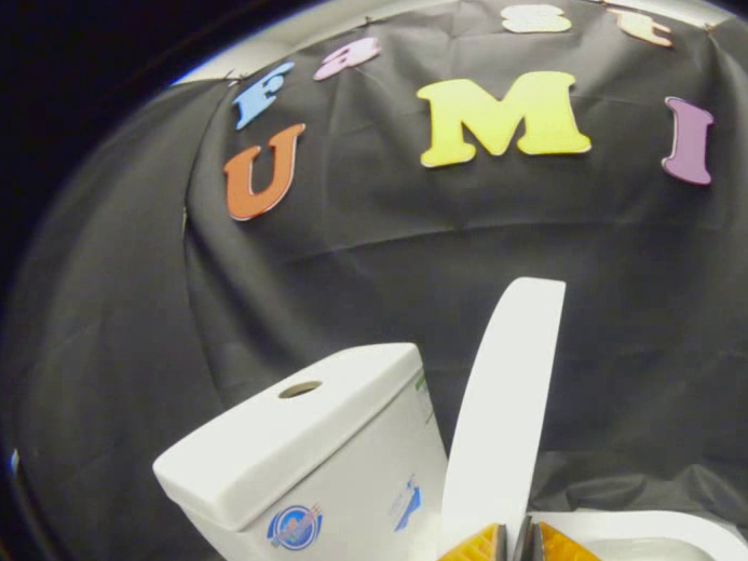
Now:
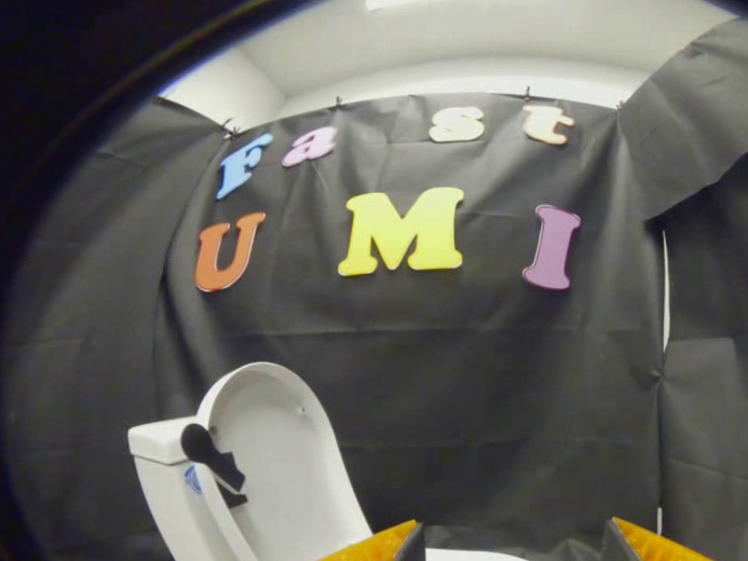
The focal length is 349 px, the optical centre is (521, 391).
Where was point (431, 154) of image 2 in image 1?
[513, 44]
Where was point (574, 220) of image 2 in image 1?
[707, 117]
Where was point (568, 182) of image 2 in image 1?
[688, 82]
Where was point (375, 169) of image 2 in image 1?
[444, 61]
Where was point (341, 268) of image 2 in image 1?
[425, 158]
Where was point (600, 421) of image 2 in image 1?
[745, 337]
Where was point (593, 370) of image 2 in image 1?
[740, 279]
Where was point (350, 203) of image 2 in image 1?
[421, 92]
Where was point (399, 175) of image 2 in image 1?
[479, 63]
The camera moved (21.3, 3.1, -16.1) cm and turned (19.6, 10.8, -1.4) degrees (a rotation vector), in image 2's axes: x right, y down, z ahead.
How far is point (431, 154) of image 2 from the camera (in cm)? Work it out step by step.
Match in image 1: (513, 44)
Lens distortion: too large to triangulate
Depth by eye ≈ 91.5 cm
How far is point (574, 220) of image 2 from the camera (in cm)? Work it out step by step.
Match in image 1: (707, 117)
Lens distortion: too large to triangulate
Depth by eye ≈ 99.4 cm
